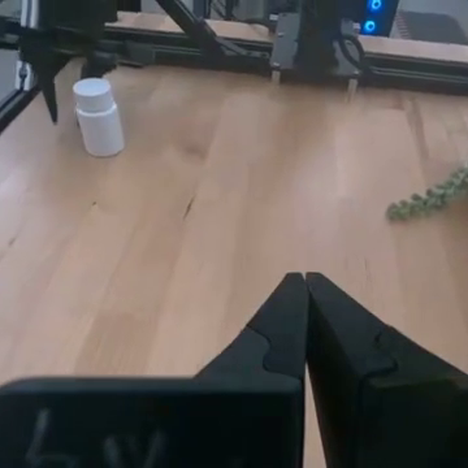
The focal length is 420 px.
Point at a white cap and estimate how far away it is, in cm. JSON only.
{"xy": [94, 90], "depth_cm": 40.3}
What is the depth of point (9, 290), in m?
0.322
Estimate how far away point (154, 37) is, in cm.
61.4
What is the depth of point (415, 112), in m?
0.555
